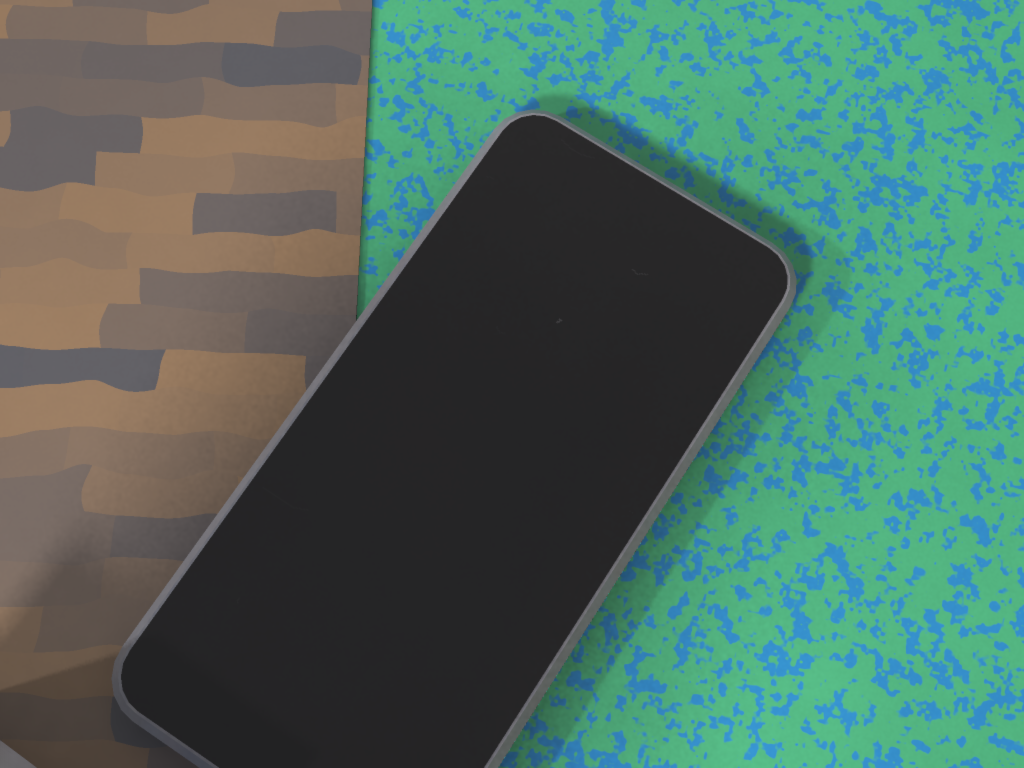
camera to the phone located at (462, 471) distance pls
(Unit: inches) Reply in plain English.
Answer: The depth of the phone located at (462, 471) is 11.2 inches.
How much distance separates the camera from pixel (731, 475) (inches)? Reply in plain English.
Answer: The range from the camera to pixel (731, 475) is 11.6 inches.
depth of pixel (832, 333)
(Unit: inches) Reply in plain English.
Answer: In this image, the depth of pixel (832, 333) is roughly 11.9 inches.
